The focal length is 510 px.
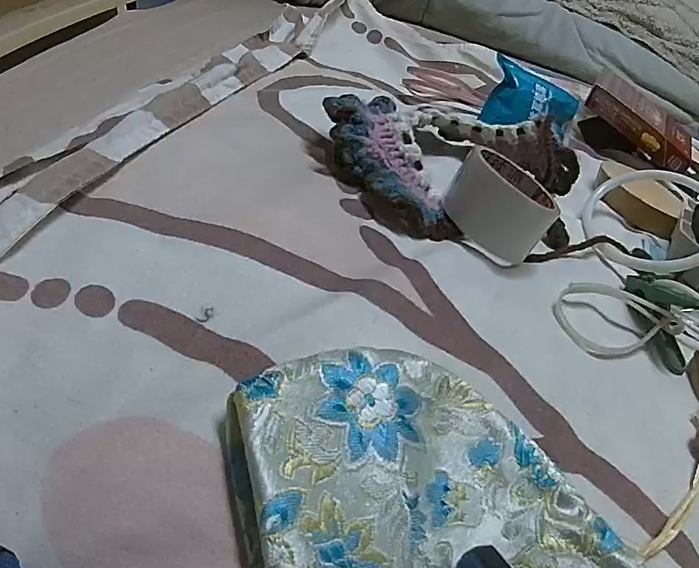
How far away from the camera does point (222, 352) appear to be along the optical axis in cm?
12.4

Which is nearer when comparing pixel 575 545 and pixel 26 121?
pixel 575 545

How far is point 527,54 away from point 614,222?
450mm

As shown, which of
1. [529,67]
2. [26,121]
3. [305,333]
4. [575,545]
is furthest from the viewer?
[529,67]

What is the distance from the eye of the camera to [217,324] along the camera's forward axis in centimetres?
13.1

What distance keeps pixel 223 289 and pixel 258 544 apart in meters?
0.08

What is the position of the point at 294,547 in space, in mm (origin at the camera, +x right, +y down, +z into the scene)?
(-9, 48, 85)

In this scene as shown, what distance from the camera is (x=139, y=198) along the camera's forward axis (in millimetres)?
165

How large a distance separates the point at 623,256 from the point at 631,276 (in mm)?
18

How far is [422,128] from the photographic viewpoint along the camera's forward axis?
0.24 metres

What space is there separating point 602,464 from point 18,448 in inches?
5.97

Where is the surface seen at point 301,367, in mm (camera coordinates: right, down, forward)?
(-11, 18, 112)

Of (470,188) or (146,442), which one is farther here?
(470,188)

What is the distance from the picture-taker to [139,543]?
82mm

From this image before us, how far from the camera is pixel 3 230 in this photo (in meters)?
0.13

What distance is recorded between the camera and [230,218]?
0.555ft

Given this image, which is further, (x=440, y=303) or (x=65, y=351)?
(x=440, y=303)

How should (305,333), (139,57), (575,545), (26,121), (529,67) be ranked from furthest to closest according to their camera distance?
(529,67) > (139,57) > (26,121) > (305,333) > (575,545)

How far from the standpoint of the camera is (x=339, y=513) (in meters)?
0.09

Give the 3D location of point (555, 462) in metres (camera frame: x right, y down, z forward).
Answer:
(0.058, 0.044, 0.127)

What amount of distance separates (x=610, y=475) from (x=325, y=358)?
90 mm

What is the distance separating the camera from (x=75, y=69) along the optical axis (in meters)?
0.34

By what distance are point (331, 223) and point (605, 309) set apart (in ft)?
0.38
